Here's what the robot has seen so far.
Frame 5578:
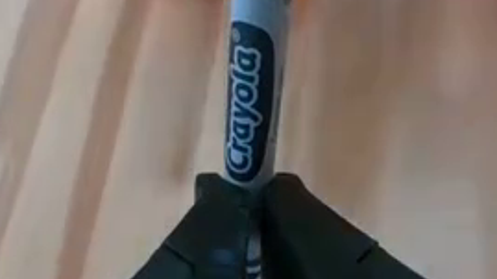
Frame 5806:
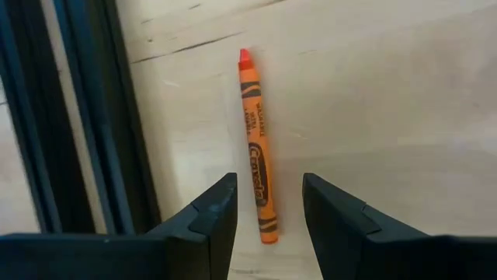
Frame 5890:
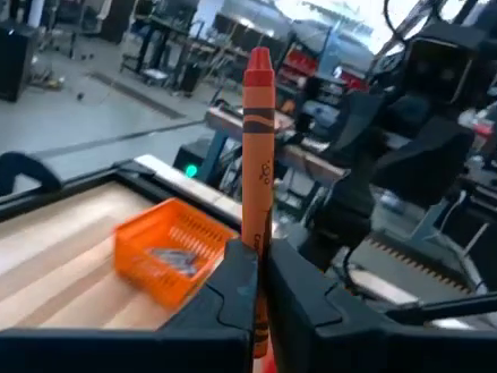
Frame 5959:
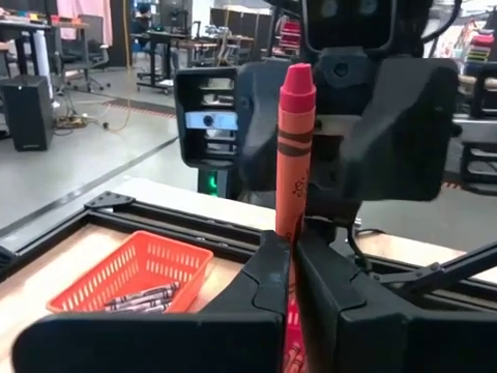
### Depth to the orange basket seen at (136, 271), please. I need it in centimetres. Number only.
44.8

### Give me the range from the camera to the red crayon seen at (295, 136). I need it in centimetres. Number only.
8.3

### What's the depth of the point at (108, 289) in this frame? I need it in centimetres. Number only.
40.2

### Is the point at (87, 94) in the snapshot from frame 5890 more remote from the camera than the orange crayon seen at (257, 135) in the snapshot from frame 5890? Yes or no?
yes

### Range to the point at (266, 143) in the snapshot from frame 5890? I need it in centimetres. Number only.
10.1

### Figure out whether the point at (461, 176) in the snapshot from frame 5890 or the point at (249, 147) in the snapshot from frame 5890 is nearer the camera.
point at (249, 147) in the snapshot from frame 5890

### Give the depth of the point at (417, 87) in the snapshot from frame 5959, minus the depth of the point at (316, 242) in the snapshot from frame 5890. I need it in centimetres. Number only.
-43.9

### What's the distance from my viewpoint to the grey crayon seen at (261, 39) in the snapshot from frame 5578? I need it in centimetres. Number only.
8.7

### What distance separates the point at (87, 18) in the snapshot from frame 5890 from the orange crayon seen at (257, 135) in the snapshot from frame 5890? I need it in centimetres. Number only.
613.3

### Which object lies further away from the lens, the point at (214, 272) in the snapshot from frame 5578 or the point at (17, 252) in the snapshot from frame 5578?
point at (17, 252) in the snapshot from frame 5578

